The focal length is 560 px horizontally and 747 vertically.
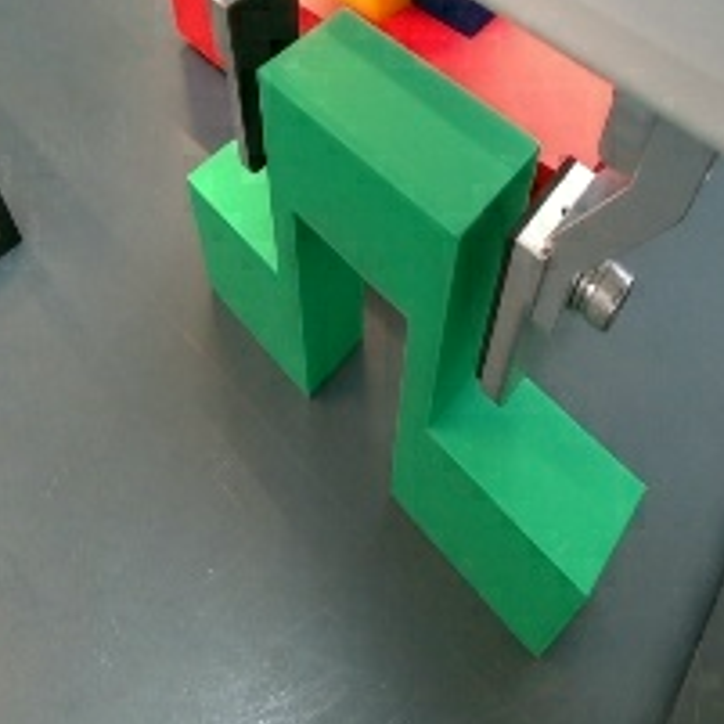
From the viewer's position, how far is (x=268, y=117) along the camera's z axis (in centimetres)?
14.2

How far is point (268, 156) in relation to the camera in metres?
0.152

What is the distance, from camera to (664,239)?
251 mm

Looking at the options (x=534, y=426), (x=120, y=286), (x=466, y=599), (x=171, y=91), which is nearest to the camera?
(x=534, y=426)

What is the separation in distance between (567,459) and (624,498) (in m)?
0.016

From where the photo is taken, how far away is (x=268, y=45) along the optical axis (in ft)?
0.488

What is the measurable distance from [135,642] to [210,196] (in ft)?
0.367

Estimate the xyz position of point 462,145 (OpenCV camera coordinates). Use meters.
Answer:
(0.022, -0.035, 0.122)

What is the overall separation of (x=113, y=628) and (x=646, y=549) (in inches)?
6.82

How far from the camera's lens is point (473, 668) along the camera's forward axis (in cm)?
17.1

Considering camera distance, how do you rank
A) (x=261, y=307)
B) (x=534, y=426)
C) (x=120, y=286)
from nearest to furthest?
(x=534, y=426), (x=261, y=307), (x=120, y=286)

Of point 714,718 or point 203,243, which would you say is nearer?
point 714,718

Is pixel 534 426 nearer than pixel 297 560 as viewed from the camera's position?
Yes

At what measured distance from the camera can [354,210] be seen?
131mm

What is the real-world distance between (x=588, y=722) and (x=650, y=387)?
0.099 metres

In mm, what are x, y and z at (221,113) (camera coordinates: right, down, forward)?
(-72, -96, 284)

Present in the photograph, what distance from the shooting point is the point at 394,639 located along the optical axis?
6.84 inches

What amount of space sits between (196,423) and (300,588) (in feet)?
0.202

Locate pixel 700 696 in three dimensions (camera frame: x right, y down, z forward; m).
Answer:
(0.092, 0.069, 0.155)

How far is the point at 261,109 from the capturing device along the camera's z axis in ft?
0.477

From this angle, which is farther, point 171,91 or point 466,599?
point 171,91

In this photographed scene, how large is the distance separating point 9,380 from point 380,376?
0.143 metres

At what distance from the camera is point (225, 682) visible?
167 mm
